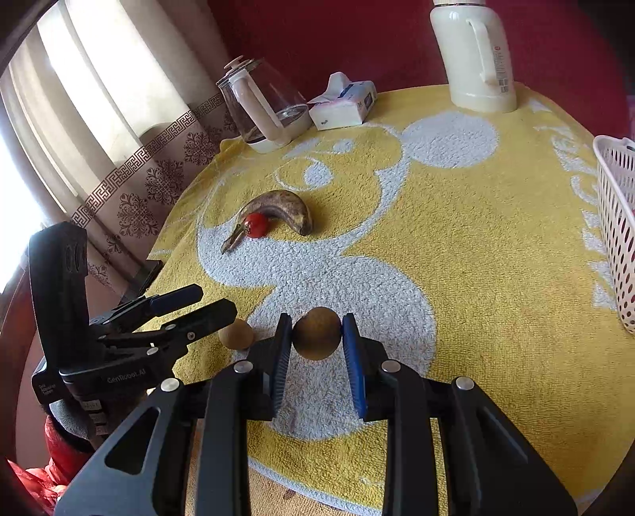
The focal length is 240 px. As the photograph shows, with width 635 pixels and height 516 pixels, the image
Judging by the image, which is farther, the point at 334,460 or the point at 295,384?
the point at 295,384

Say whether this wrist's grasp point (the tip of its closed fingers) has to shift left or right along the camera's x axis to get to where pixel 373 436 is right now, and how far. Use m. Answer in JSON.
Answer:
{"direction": "right", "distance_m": 0.031}

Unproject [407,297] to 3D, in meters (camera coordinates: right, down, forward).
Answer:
(0.063, 0.025, 0.155)

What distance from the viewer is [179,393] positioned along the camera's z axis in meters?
0.061

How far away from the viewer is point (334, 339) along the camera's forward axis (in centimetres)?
11.9

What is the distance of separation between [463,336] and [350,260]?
0.107 metres

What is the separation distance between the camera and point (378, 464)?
0.305 ft

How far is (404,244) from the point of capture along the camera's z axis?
182mm

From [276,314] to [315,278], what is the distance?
4.4cm

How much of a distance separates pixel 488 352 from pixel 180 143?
91.7 cm

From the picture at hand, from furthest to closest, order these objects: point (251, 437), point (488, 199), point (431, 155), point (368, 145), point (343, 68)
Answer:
point (343, 68) > point (368, 145) > point (431, 155) > point (488, 199) > point (251, 437)

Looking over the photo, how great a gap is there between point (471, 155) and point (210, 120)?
90.3 cm

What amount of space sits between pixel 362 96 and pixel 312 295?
0.354m

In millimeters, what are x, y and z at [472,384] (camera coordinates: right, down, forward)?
(53, 41, 61)

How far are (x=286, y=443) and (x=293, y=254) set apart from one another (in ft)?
0.535

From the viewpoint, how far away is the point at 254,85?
0.336m

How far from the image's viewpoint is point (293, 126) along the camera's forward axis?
40.8cm

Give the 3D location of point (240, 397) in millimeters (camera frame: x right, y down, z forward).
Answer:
(-23, 42, 64)

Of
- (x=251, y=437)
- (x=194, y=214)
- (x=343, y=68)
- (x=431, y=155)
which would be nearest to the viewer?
(x=251, y=437)

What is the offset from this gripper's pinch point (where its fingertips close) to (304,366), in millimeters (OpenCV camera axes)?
(-8, 36, 26)

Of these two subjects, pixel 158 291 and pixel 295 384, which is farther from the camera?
pixel 158 291

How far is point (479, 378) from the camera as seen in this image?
0.102m

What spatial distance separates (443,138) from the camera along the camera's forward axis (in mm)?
241

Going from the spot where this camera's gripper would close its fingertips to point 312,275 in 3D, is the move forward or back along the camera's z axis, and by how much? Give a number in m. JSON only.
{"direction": "forward", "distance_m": 0.074}

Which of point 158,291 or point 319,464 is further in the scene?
point 158,291

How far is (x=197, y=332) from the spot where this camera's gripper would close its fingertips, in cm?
7.4

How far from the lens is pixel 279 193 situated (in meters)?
0.260
